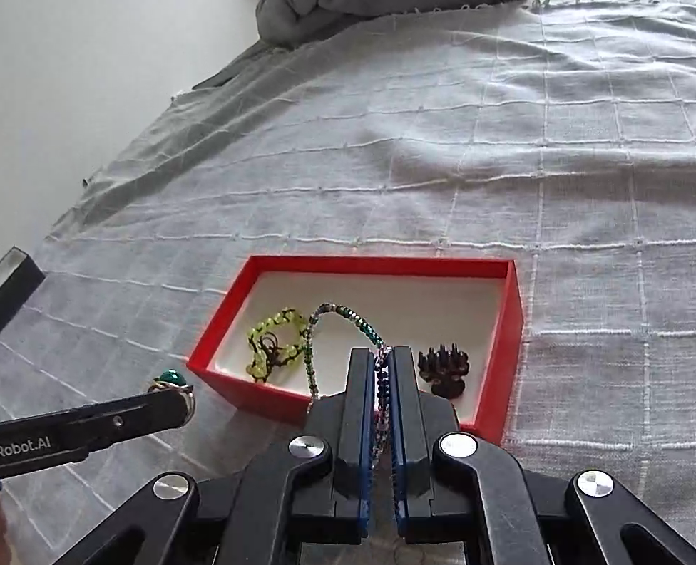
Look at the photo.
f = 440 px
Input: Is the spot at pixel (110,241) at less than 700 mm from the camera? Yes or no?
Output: yes
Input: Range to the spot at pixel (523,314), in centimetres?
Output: 25.5 cm
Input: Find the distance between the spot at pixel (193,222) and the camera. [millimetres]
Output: 487 mm
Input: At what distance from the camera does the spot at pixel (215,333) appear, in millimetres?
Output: 273 mm
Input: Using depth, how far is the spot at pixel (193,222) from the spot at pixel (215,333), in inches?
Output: 10.0 in
